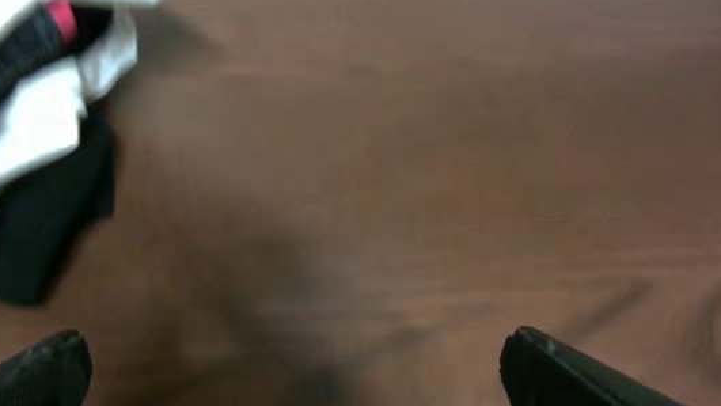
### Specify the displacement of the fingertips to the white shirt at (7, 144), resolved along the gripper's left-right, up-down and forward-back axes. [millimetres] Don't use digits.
Left: one hundred ten millimetres / up: seventeen millimetres / forward: eighty-seven millimetres

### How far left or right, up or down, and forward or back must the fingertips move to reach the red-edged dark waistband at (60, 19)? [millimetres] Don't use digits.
Left: eighty-nine millimetres / up: fifty-nine millimetres / forward: one hundred six millimetres

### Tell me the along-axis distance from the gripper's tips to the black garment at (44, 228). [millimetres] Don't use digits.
Ninety-five millimetres

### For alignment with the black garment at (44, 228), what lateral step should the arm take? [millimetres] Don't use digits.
Left: one hundred eleven millimetres

